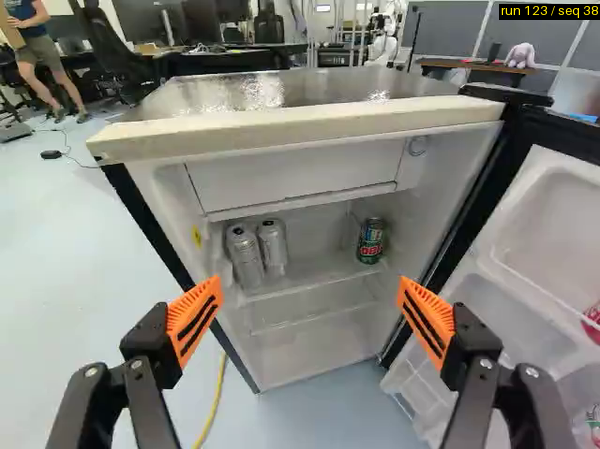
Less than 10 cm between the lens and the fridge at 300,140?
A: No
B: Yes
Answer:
A
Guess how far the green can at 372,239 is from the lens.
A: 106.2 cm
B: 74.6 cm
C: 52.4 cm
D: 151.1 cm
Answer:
C
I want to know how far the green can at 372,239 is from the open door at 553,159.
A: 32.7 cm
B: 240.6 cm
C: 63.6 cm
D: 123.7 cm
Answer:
A
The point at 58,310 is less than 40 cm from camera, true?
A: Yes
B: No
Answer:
B
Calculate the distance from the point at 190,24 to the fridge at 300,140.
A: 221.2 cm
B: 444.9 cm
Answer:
A
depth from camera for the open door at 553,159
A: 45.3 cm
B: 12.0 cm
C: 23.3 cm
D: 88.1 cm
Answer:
C
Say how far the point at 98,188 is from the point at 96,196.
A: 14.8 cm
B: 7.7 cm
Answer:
A
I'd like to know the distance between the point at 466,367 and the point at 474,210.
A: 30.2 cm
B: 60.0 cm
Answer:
A
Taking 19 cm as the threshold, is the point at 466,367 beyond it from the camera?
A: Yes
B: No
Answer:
B
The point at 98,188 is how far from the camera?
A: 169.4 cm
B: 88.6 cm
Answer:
A
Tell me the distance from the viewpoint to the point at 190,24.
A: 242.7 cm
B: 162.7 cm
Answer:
B
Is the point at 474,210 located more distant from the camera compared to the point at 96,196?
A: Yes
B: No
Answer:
B
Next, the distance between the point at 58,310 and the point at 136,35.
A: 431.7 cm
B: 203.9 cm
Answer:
B
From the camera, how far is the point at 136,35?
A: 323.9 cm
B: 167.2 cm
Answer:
B
